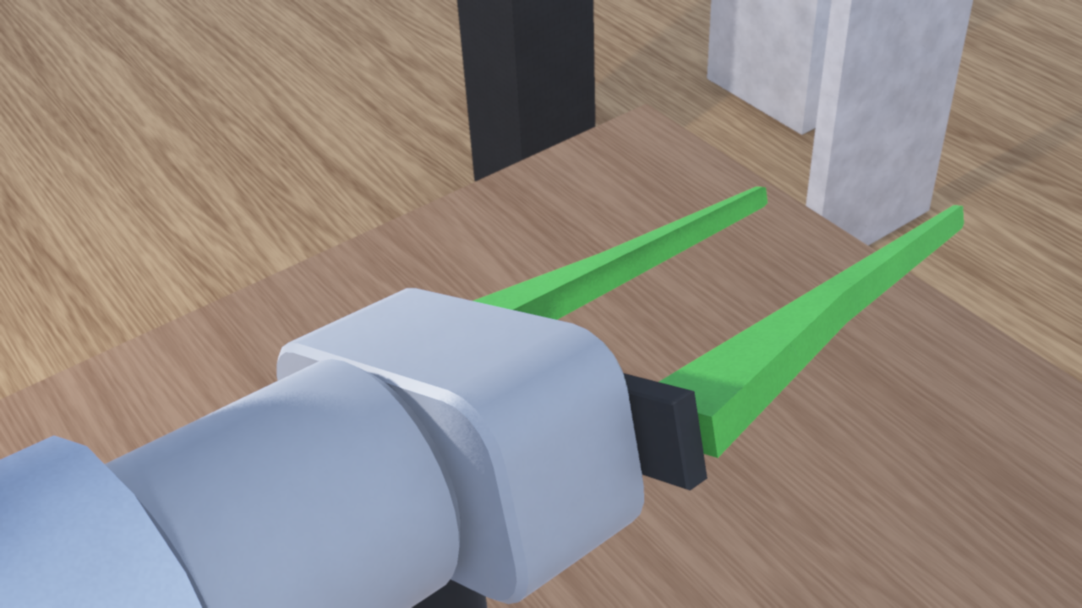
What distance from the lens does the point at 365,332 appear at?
0.245m

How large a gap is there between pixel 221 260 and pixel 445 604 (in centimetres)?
166.5

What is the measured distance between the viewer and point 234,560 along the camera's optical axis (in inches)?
7.49

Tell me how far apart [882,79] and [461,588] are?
146.5 cm

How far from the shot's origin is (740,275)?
0.702m

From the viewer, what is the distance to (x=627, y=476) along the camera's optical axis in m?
0.228

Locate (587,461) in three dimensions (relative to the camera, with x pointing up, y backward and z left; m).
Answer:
(-0.028, -0.220, -0.008)

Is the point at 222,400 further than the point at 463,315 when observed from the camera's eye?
Yes

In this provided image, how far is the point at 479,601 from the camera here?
17.73 inches

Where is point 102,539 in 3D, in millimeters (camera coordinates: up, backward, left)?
(-34, -177, 63)

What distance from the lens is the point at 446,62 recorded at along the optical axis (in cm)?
245.0

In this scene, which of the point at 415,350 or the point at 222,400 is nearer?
the point at 415,350

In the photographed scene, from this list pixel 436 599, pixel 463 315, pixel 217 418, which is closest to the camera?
pixel 217 418

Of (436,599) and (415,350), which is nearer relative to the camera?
(415,350)

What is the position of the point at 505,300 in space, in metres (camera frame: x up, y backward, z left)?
(0.001, -0.298, 0.009)

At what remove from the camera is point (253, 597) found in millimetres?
191

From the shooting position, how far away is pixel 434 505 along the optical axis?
0.213m

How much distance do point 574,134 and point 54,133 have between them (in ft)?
3.345

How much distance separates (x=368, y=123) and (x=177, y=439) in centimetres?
213.6

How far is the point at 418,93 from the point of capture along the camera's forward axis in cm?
236.7

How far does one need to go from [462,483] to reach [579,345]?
0.106 feet

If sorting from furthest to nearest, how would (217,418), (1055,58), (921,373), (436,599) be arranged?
(1055,58) > (921,373) > (436,599) > (217,418)

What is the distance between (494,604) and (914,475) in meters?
0.210
